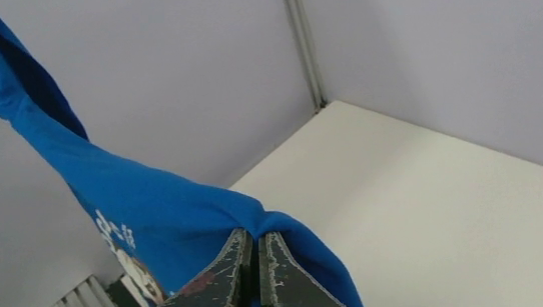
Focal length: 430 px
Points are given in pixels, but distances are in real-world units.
how far is it point (467, 125) to point (3, 189)
about 90.8 centimetres
Depth of point (213, 95) from the viewer?
about 101.0 centimetres
Could you tell me how far apart point (323, 215) and point (213, 95) really are?
about 37.6 centimetres
Estimate the camera's range to point (3, 189).
about 77.0 centimetres
